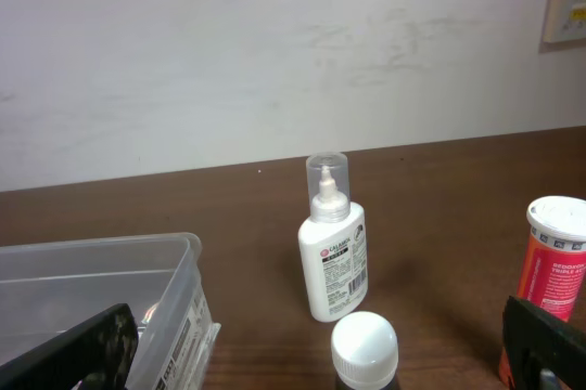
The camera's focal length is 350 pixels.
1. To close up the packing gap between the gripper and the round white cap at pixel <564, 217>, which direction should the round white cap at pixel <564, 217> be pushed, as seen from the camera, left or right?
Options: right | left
left
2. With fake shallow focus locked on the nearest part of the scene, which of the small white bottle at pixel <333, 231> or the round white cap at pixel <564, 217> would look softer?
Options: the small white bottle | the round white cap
the small white bottle
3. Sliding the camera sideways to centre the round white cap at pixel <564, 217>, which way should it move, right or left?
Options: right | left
right
